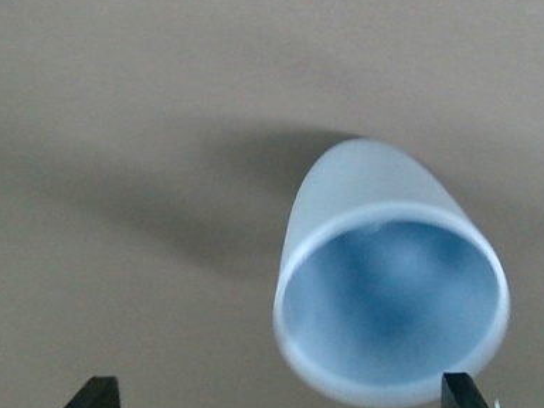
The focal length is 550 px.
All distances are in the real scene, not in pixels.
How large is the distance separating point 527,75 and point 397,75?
60 mm

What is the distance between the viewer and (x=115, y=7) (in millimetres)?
238

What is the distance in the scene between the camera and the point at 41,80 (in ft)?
0.827

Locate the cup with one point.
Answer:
[387,282]

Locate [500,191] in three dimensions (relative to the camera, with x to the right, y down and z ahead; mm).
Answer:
(115, -6, 266)

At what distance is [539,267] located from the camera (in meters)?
0.283

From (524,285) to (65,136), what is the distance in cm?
24.6

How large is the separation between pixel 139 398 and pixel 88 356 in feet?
0.131

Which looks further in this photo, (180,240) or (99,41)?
(180,240)

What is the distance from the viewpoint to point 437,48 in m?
0.239

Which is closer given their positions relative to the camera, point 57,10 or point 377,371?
point 377,371

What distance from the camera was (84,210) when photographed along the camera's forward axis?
0.278 meters

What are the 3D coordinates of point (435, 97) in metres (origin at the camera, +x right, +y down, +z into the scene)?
(0.076, -0.049, 0.248)

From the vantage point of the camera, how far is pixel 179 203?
275 mm

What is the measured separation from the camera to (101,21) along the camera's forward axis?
0.241 metres

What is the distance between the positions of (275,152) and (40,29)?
11.5 centimetres

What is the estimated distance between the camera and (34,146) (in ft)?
0.871

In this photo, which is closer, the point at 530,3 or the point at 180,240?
the point at 530,3
